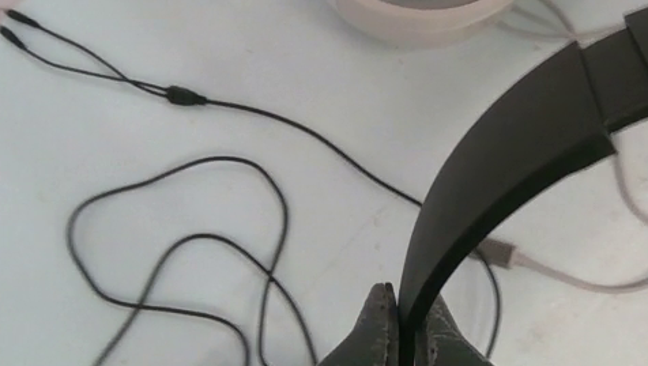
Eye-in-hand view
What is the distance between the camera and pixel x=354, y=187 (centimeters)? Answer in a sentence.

The z-distance from the camera to pixel x=354, y=187 is 45.4 centimeters.

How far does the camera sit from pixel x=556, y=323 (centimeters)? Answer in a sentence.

Looking through the camera, pixel x=556, y=323 is about 38.0 centimeters away.

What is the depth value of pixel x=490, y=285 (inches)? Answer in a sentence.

From where the picture was taken, pixel x=490, y=285 is about 15.8 inches away.

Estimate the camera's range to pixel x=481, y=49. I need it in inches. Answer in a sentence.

Seen from the camera, pixel x=481, y=49 lies at a depth of 17.6 inches.

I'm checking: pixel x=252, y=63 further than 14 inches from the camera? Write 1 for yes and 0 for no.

1

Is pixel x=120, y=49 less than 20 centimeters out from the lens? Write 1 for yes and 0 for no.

0

